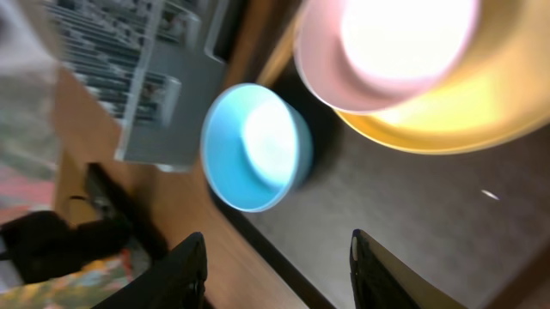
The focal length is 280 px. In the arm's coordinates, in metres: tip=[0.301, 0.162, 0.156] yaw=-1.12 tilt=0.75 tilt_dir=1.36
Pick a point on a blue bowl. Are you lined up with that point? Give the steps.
Blue bowl: at (259, 146)
Where the gripper would land if lowered straight down: (393, 197)
Gap right in the image ~ -0.141 m
Gap up in the image ~ 0.044 m
Image right, in the arm's axes = (cos(yaw), sin(yaw)) = (cos(-1.12), sin(-1.12)) = (0.436, -0.900)
Image up, in the arm's axes = (-sin(yaw), cos(yaw)) = (0.900, 0.436)
Move = gap right * image right + gap up * image up = -0.141 * (0.436, -0.900) + 0.044 * (0.900, 0.436) = (-0.022, 0.146) m
Target = tip + move = (0.301, 0.162) + (-0.022, 0.146) = (0.279, 0.308) m
Length of the move = sqrt((-0.022)**2 + 0.146**2) = 0.148 m
Lined up (within 0.02 m)? 0.148 >= 0.02, so no
